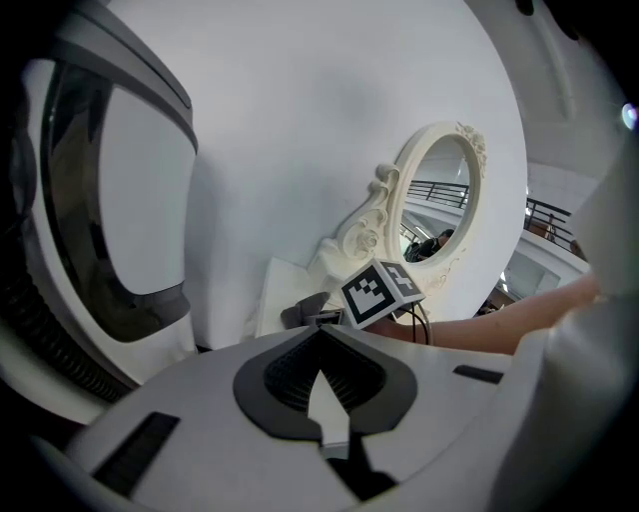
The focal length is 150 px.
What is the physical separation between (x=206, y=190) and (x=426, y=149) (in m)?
0.670

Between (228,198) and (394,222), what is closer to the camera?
(228,198)

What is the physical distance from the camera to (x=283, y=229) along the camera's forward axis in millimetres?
439

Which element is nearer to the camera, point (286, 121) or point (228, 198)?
point (286, 121)

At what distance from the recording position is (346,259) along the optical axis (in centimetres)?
47.5

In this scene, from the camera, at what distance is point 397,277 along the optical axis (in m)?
0.171

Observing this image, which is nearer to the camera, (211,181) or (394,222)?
(211,181)

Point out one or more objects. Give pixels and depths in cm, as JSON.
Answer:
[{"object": "cloth", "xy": [303, 312], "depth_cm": 27.8}]

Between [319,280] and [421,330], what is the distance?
0.865 feet

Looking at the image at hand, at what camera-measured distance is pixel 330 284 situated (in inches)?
14.63

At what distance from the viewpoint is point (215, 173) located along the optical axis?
33.0cm

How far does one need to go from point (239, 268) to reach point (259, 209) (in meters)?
0.208

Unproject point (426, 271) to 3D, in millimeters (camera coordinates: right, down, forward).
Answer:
(480, 75, 582)

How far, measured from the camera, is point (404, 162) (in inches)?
14.61

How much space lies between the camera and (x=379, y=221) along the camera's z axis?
0.442 meters

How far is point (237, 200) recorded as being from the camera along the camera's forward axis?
375 mm

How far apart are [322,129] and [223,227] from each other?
39.4 cm

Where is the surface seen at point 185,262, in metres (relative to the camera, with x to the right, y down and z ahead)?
(-0.453, 0.027, 0.413)
